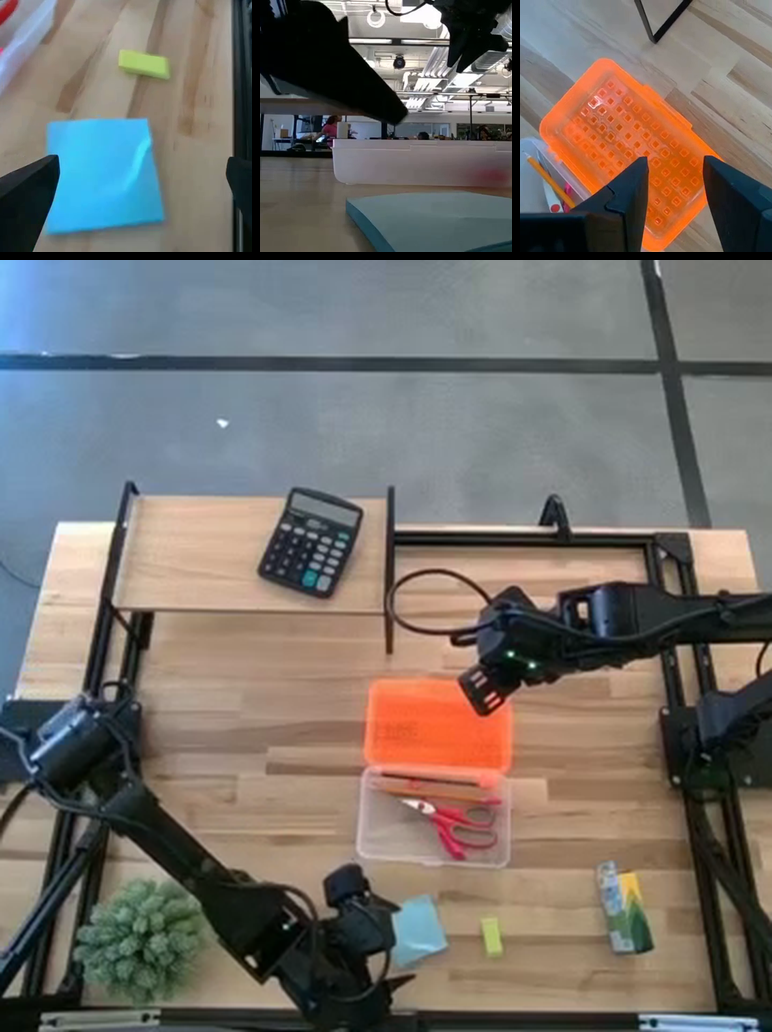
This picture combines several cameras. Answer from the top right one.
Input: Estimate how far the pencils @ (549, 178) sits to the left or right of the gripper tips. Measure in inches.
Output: Left 5.9 in.
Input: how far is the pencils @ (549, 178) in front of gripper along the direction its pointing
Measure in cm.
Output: 15.4 cm.
